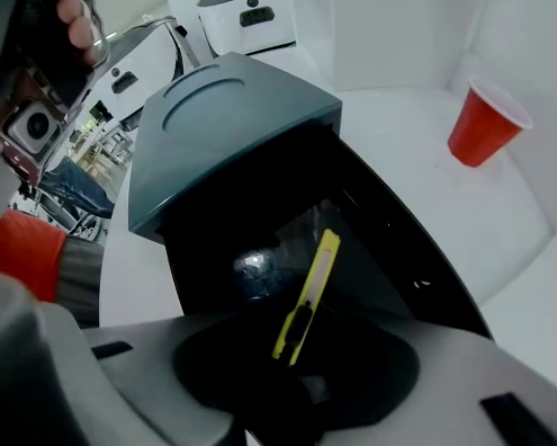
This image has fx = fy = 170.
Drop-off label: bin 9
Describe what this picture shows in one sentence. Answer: A gripper is over an open black container with a yellow and black utility knife, on a white surface with a red cup nearby and a cluttered room in the background.
Which is the more distant of the spot at [271, 81] and the spot at [207, 74]? Answer in a sentence. Answer: Depth comparison of the spot at [271, 81] and the spot at [207, 74]: the farther is the spot at [207, 74].
What depth does the camera see the yellow utility knife seen at [308, 294] at? Answer in a sentence. Answer: The z-distance from the camera to the yellow utility knife seen at [308, 294] is 0.104m.
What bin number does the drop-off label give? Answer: Bin 9.
how far away is the spot at [271, 81] from the yellow utility knife seen at [308, 294]
Answer in a sentence. Answer: The 3D distance between the yellow utility knife seen at [308, 294] and the spot at [271, 81] comes to 0.172m.
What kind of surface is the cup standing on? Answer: A plain white surface.
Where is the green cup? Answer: The cup is red, not green; it's at the upper right.
